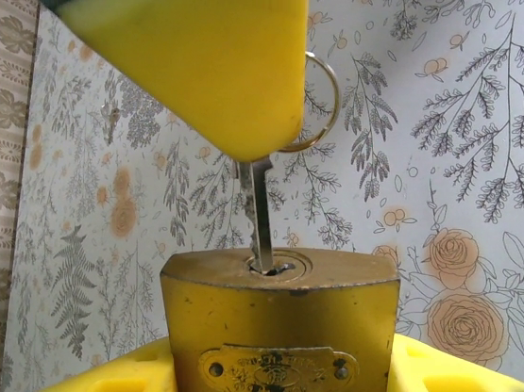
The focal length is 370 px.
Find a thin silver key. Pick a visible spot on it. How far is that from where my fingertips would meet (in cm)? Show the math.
Where the fingertips would meet: pixel (285, 357), depth ≈ 9.4 cm
Thin silver key: pixel (252, 172), depth ≈ 7.4 cm
Ahead = object depth - fingertip depth = 7.4 - 9.4 = -2.0 cm
Right of the fingertips ≈ -0.7 cm
Down from the fingertips ≈ -4.4 cm
Total distance = √(ahead² + right² + down²) = √((-2.0)² + (-0.7)² + (-4.4)²) = 4.9 cm
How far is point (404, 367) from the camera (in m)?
0.074
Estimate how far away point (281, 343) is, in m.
0.071
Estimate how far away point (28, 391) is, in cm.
45.4
